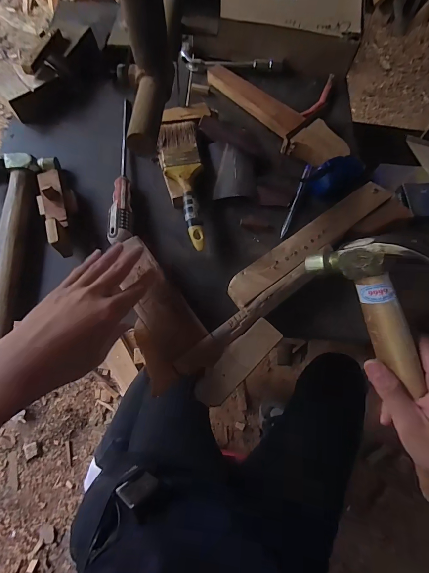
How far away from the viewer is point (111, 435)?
881 millimetres

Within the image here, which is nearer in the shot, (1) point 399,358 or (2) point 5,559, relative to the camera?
(1) point 399,358

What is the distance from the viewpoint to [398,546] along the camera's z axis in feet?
3.313

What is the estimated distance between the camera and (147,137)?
249 mm

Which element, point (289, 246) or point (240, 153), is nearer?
point (289, 246)

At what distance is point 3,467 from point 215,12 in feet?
4.857

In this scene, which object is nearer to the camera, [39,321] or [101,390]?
[39,321]

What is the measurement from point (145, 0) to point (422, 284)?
28.65 inches

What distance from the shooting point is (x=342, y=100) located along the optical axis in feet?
1.892

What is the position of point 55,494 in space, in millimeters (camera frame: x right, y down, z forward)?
(-577, 753, 1103)

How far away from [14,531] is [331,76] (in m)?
1.638

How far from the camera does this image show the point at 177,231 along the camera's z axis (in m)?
0.452

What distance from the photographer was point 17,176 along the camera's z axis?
457mm

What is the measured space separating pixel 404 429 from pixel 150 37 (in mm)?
403

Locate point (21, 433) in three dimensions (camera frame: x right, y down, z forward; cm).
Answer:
(-73.9, 56.3, 116.6)

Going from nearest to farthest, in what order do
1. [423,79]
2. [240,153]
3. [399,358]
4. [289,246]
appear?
[399,358] → [289,246] → [240,153] → [423,79]

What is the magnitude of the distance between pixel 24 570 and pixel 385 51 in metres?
3.325

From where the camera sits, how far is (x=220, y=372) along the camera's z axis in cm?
35.6

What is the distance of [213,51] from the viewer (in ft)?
1.957

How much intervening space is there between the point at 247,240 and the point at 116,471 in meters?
0.478

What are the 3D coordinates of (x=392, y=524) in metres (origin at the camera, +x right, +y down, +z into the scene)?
(0.605, 0.808, 1.030)

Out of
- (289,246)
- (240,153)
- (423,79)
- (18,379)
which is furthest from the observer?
(423,79)

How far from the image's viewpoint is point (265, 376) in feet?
3.835
